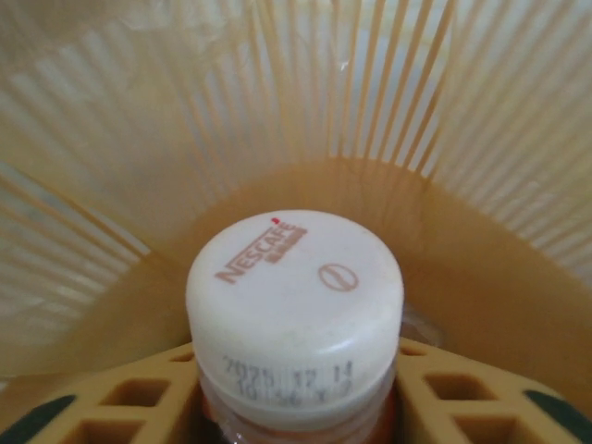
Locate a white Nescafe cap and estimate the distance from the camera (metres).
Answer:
(294, 300), 0.057 metres

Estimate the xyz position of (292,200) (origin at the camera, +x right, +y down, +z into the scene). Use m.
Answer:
(0.000, -0.009, 0.176)

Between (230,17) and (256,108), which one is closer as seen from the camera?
(230,17)

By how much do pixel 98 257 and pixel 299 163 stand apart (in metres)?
0.083

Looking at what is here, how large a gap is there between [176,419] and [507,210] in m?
0.126

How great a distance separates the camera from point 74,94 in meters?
0.076

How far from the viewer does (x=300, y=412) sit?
0.053m

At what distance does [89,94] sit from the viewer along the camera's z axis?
78 mm

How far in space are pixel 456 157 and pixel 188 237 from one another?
0.107m

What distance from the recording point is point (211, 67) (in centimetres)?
9.3

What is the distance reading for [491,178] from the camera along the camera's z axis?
0.413ft

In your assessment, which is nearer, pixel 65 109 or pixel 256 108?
pixel 65 109

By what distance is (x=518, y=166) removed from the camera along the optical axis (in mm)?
115

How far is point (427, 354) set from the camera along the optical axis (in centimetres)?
7.7

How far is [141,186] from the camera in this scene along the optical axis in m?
0.108

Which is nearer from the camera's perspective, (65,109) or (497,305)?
(65,109)

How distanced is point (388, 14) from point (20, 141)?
93 mm

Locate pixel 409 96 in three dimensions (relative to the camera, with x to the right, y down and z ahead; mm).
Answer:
(38, -40, 117)
